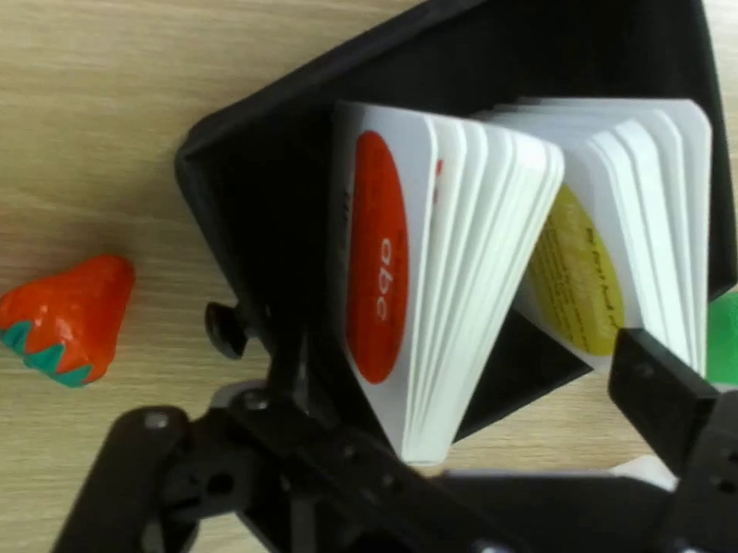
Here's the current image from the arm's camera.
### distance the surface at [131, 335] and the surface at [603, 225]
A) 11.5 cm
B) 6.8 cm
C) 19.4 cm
C)

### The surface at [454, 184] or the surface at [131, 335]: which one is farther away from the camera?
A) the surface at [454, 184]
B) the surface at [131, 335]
B)

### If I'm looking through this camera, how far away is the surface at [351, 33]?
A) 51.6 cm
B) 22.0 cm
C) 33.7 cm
B)

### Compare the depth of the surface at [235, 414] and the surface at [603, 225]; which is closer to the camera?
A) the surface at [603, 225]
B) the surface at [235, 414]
B)

